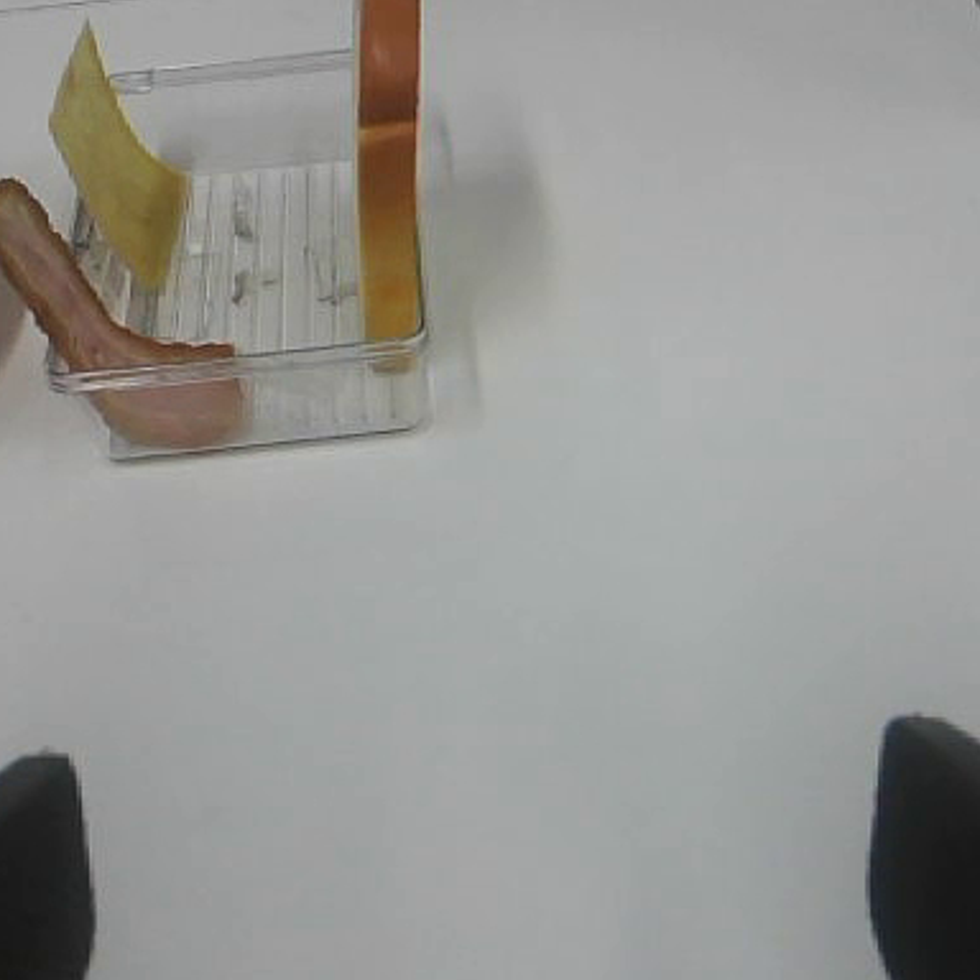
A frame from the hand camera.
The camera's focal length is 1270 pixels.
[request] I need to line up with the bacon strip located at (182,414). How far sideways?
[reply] left 0.095 m
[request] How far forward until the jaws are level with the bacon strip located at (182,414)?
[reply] 0.341 m
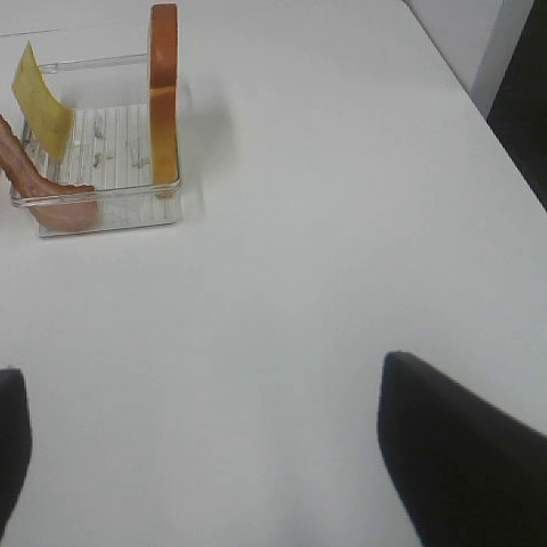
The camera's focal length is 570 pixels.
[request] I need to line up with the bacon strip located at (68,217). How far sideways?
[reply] left 0.097 m
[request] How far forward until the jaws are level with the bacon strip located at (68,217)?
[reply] 0.341 m
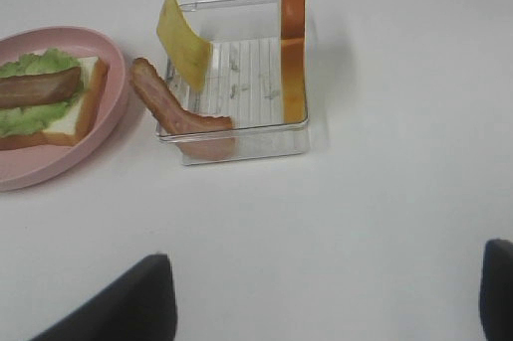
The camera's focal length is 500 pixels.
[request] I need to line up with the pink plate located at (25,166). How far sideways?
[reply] left 0.268 m
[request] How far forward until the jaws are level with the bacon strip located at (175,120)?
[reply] 0.326 m
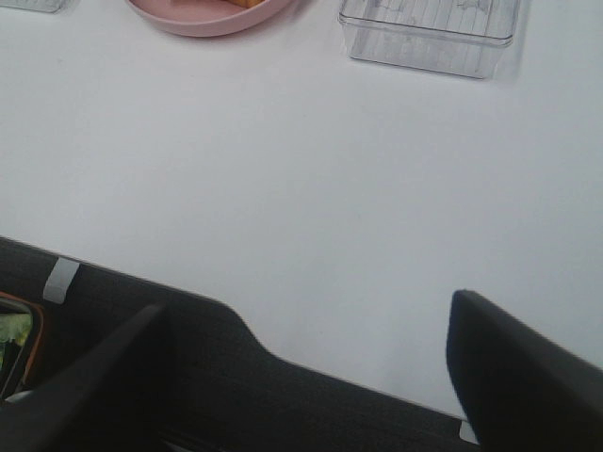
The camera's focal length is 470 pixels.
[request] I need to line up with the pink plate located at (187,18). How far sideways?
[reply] left 0.104 m
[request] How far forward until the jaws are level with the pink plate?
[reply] 0.388 m
